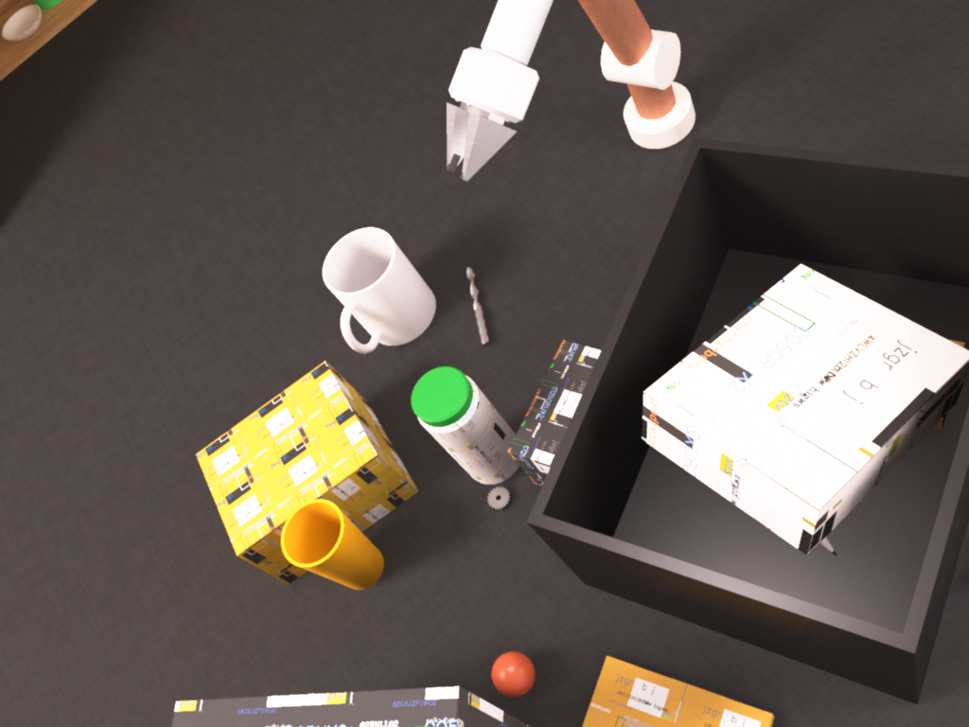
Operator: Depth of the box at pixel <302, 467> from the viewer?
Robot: ~101.6 cm.
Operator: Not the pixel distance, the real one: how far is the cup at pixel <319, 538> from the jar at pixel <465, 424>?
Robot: ~21.1 cm.
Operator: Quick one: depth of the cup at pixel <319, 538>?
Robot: ~101.8 cm.
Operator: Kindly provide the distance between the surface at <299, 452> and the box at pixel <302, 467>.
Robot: ~1.9 cm.
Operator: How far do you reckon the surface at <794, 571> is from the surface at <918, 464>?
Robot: ~14.6 cm.
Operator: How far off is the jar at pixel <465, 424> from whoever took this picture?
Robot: ~93.0 cm.
